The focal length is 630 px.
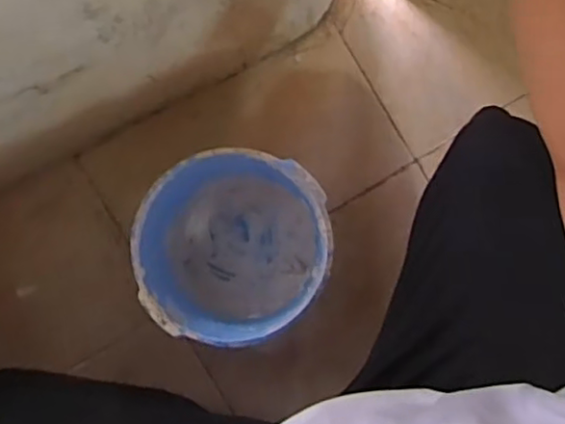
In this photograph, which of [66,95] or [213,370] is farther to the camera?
[213,370]

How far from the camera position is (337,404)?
53.4 cm

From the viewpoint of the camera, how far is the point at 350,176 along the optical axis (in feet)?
3.022

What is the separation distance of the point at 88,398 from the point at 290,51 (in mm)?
523

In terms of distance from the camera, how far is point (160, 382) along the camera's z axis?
928 mm

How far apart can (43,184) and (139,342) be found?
0.254m

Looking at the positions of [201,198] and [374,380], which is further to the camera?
[201,198]

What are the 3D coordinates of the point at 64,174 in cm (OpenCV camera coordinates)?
(-29.5, -5.1, 92.4)

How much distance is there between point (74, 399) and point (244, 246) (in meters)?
0.296

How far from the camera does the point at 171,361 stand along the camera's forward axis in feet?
3.031

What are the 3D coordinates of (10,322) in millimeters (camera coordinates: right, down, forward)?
(-403, 166, 1022)

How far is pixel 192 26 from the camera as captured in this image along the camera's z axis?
687 millimetres

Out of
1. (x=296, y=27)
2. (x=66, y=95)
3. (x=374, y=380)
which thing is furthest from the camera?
(x=296, y=27)

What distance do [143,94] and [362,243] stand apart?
0.356 metres

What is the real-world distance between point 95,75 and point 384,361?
41.6 cm

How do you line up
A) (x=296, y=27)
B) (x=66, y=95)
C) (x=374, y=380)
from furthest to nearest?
(x=296, y=27)
(x=66, y=95)
(x=374, y=380)

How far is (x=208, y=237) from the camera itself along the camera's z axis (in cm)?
91.6

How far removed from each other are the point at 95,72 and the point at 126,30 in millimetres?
86

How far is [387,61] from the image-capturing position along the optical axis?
90.2 cm

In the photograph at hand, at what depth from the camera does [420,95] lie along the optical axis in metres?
0.892

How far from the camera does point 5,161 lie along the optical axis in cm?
84.1

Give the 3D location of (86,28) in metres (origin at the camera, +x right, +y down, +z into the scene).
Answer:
(-0.166, -0.158, 0.579)
